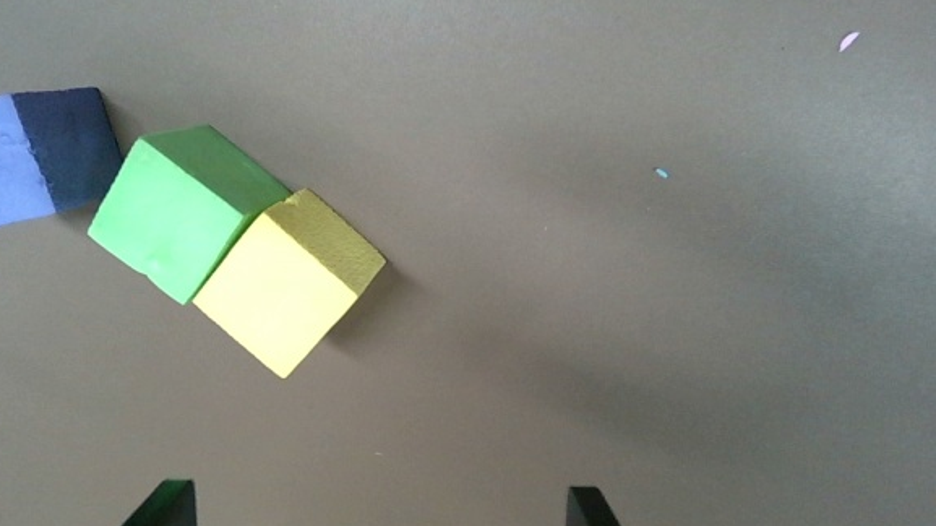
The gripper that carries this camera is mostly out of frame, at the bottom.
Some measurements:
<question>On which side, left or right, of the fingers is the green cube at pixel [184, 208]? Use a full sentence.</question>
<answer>Relative to the end effector, the green cube at pixel [184, 208] falls on the left.</answer>
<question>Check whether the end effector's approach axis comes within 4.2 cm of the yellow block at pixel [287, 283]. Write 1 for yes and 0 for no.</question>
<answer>0</answer>
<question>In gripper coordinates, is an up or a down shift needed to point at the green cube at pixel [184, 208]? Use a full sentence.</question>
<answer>For pointing at the green cube at pixel [184, 208], the required vertical shift in the gripper's frame is up.</answer>
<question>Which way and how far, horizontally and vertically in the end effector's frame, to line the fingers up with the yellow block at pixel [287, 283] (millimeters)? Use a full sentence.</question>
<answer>In gripper coordinates, pointing the fingers straight at the yellow block at pixel [287, 283] calls for a shift of 53 mm left and 49 mm up.</answer>
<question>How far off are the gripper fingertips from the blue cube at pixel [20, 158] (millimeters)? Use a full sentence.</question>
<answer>Distance from the claw tips to the blue cube at pixel [20, 158] is estimated at 257 mm.</answer>
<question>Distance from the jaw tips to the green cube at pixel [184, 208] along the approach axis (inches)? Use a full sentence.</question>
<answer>The remaining forward travel before the fingers are even with the green cube at pixel [184, 208] is 5.3 in.</answer>
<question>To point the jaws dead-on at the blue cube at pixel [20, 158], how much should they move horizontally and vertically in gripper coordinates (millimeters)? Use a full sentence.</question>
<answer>In the end effector's frame, pointing the fingers straight at the blue cube at pixel [20, 158] calls for a shift of 183 mm left and 108 mm up.</answer>
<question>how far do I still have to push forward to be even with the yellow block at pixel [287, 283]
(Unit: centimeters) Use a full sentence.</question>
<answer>Moving straight along its axis, the tool tip reaches the level of the yellow block at pixel [287, 283] after 13.5 cm.</answer>
